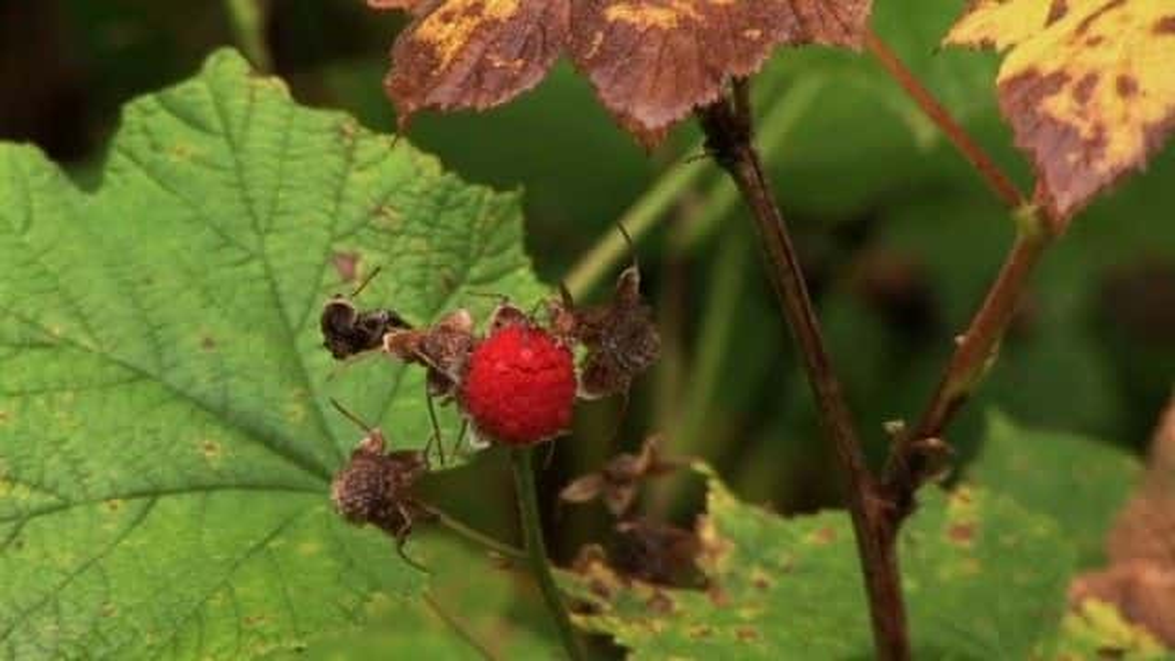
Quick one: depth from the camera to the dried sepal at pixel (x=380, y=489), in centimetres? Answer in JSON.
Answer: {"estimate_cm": 48.2}
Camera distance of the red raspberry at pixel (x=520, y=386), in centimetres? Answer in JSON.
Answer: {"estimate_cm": 45.9}
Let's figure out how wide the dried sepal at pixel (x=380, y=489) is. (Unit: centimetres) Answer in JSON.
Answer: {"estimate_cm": 1.3}
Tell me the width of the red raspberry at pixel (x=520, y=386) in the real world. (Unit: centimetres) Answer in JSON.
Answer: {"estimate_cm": 1.6}
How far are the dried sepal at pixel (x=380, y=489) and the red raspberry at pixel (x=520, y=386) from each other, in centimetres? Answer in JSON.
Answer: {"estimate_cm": 3.3}
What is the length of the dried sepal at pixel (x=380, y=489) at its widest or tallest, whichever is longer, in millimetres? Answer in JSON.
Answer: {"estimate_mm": 19}
